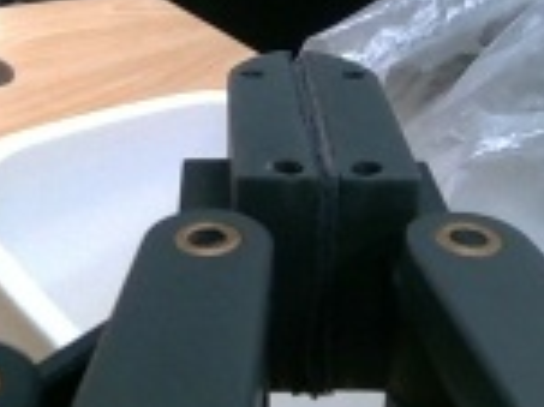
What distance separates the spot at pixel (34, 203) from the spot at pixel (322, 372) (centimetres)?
~12.2 centimetres

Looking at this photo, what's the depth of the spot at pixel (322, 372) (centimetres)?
~9.5 centimetres

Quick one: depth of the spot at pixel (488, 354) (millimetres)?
~62 millimetres

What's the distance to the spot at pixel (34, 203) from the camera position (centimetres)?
~19.5 centimetres

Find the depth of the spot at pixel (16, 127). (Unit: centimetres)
~47.7 centimetres

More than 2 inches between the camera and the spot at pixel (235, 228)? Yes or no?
Yes

